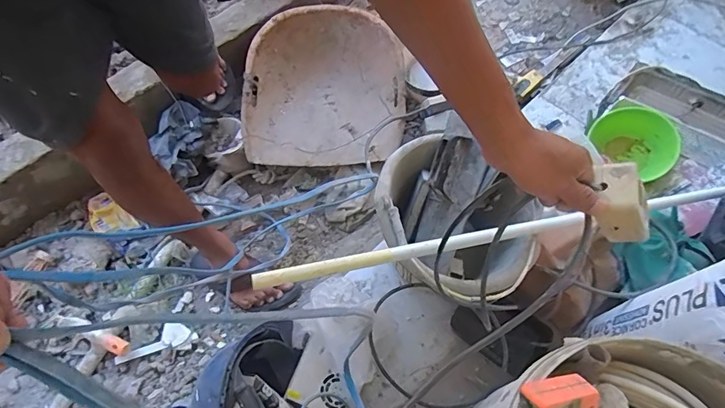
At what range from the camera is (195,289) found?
99.1 centimetres

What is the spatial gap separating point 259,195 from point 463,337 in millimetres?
607

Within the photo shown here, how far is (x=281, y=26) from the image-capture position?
1.148 metres

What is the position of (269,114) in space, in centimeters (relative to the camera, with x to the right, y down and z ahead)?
(-25.1, -24.1, 115.9)

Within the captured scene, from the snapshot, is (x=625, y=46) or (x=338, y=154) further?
(x=625, y=46)

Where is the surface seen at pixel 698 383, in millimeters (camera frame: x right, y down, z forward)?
(384, 206, 505)

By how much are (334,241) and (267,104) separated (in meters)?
0.424

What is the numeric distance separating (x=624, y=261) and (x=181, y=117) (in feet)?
3.357

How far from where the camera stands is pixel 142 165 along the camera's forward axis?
2.095 ft

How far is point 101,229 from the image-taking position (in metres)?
1.052

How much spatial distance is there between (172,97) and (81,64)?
0.589 meters

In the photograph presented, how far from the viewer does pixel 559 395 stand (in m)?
0.340

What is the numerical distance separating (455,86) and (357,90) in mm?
801

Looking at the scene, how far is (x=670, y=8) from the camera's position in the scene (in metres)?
1.331

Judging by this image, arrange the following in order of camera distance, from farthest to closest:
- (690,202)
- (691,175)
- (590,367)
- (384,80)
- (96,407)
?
1. (384,80)
2. (691,175)
3. (690,202)
4. (590,367)
5. (96,407)

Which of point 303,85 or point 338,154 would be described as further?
point 303,85

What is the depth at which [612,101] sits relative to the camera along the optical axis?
1.014 m

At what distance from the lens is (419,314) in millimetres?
867

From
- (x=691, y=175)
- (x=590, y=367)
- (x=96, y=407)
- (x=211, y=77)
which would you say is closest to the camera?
(x=96, y=407)

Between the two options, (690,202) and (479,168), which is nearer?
(479,168)

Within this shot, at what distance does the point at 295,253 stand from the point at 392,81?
0.523 meters

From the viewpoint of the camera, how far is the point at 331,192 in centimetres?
108.9

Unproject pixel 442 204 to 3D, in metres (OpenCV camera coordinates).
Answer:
(0.143, 0.001, 0.776)
